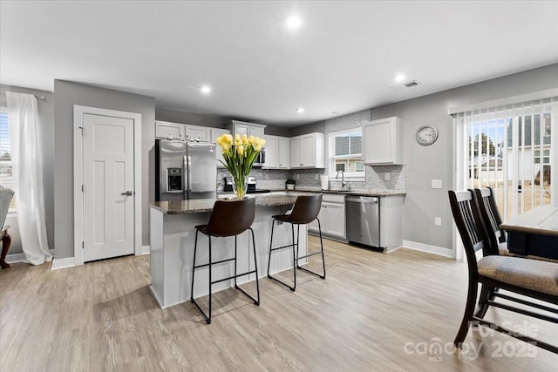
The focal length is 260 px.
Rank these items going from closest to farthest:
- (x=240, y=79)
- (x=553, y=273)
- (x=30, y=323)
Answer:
(x=553, y=273)
(x=30, y=323)
(x=240, y=79)

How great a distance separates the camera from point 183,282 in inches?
94.0

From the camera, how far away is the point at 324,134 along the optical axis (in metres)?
5.84

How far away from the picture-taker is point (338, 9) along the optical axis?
1.97 metres

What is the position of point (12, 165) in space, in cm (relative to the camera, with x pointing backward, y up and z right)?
(-348, 27, -361)

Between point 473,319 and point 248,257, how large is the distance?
1.97 m

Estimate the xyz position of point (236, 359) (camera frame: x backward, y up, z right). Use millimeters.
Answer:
(-1643, -1110, -270)

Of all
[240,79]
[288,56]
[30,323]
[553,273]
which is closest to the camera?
[553,273]

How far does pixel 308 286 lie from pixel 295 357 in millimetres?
1101

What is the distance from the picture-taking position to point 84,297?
98.6 inches

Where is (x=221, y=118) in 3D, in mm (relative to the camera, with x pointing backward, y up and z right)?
(-5523, 1462, -1228)

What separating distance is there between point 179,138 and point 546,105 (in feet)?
17.1

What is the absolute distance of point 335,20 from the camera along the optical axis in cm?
211

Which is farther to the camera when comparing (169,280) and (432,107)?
(432,107)

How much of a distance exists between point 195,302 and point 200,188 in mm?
2340

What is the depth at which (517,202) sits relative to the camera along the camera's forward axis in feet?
10.5

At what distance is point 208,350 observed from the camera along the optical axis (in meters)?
1.73

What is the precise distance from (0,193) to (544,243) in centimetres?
419

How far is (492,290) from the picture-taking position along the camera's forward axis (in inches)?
82.5

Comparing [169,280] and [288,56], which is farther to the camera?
[288,56]

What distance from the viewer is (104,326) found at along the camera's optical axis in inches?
79.1

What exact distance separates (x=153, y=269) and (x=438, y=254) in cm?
390

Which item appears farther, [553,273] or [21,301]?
[21,301]
